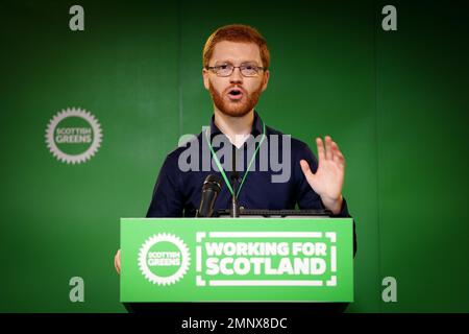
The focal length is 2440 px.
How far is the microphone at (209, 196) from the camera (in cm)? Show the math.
Opposite edges: (214, 175), (204, 217)
Real size parallel to the image plane: about 8.5 cm
Size in the image = sqrt((214 - 204)^2 + (217 - 175)^2) = 43 px
Depth = focal length * real size / size in the image = 2440 * 8.5 / 43 = 482.3 cm
